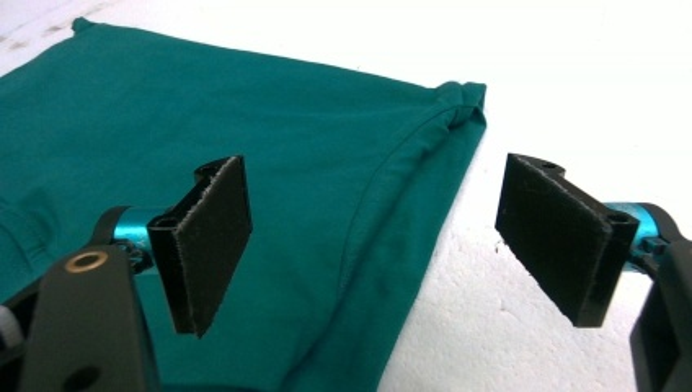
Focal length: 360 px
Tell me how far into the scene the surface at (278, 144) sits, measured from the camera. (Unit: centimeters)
The surface at (278, 144) sits about 20.8 centimeters away.
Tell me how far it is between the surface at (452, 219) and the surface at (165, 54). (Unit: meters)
Estimated: 0.263 meters.
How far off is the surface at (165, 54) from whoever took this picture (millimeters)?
Around 288 millimeters.
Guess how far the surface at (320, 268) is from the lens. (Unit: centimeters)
That's 15.9 centimeters.
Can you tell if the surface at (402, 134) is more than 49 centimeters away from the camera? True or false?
false
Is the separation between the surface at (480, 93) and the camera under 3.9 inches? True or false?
false
